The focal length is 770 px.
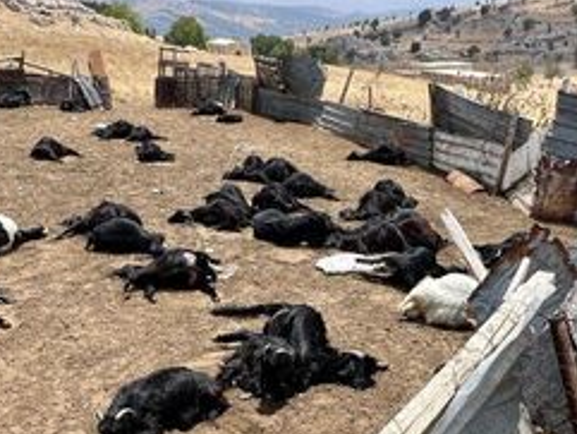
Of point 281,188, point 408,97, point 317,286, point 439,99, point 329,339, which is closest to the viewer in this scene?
point 329,339

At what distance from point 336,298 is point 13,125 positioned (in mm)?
13762

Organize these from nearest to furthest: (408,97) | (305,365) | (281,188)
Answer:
(305,365) → (281,188) → (408,97)

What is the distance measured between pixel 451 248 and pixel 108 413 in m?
7.66

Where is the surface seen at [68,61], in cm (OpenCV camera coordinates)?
(-1074, -749, 3778)

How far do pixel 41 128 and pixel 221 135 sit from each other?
15.6 feet

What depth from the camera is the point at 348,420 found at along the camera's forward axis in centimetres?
638

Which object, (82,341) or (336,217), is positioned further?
(336,217)

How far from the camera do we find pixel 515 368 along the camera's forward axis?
4442mm

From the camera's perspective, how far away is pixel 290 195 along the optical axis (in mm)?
13652

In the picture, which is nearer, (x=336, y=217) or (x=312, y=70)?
(x=336, y=217)

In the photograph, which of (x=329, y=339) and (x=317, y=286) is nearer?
(x=329, y=339)

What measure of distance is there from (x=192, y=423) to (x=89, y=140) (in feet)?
45.6

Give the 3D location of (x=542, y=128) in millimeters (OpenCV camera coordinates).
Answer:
(4648, -1571, 15574)

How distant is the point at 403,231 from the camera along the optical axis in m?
11.5

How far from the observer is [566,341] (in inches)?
207

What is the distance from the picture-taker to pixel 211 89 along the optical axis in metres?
25.8

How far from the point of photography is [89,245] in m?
10.5

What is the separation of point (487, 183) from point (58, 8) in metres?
68.5

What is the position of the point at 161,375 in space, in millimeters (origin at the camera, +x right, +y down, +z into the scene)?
(-1048, 1301, 6220)

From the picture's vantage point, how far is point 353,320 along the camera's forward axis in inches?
349

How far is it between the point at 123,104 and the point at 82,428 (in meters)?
22.8

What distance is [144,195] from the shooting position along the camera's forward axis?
1403cm
